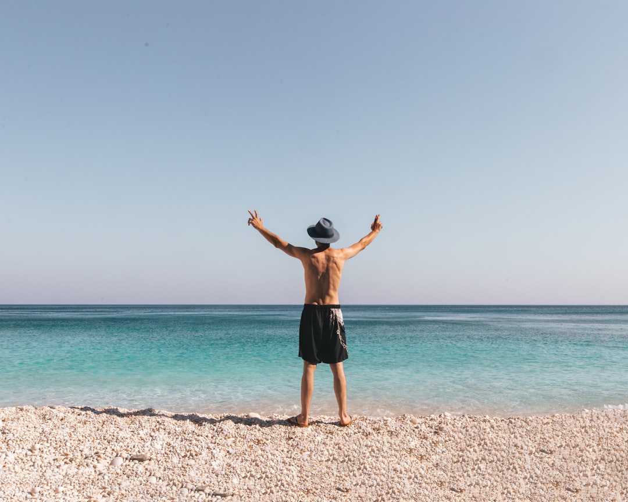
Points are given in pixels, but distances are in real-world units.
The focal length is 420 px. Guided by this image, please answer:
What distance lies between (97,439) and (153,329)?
2826cm

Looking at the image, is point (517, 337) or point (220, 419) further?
point (517, 337)

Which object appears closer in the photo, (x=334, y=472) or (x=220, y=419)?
(x=334, y=472)

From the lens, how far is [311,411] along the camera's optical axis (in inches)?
276

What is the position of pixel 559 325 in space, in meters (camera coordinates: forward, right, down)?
(38.06, 22.11, 6.67)

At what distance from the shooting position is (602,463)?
413 cm

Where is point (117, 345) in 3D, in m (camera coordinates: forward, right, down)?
(18.58, -8.65, 4.15)

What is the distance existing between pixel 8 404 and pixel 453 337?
819 inches

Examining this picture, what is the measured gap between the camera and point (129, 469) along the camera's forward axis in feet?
12.8

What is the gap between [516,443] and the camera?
457 cm

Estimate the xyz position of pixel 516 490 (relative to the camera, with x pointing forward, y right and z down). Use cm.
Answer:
(359, 171, 203)

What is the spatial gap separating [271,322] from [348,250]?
39.1 m

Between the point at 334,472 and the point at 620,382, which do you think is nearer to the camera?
the point at 334,472

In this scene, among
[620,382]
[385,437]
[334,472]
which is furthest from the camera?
[620,382]

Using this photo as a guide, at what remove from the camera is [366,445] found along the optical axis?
4461 millimetres

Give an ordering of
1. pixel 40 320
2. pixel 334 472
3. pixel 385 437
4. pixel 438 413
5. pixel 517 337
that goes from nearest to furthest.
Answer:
pixel 334 472
pixel 385 437
pixel 438 413
pixel 517 337
pixel 40 320

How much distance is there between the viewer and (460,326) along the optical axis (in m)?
36.3

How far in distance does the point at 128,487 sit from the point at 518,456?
368 cm

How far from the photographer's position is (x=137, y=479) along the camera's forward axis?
12.2 ft

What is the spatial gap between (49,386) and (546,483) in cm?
963

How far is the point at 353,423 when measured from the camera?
513cm

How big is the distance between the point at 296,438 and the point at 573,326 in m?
37.4

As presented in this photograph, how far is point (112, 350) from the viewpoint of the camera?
16.3 m
